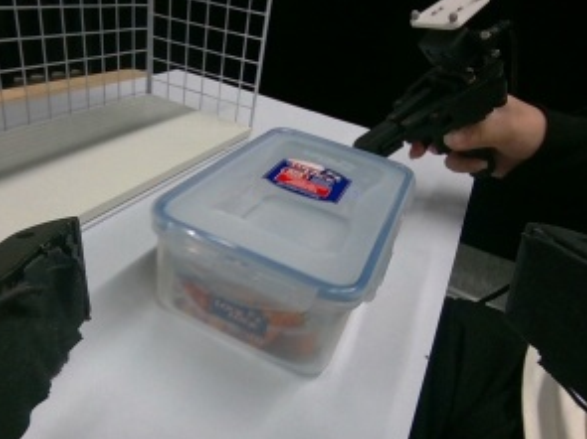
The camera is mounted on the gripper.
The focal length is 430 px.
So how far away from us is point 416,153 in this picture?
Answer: Somewhere near 411 mm.
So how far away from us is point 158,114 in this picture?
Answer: Somewhere near 491 mm.
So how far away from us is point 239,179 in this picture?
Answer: Somewhere near 273 mm.
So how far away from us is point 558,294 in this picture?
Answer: Somewhere near 82 mm.
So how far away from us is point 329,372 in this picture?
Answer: Somewhere near 243 mm.
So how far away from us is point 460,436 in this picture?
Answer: Somewhere near 318 mm.
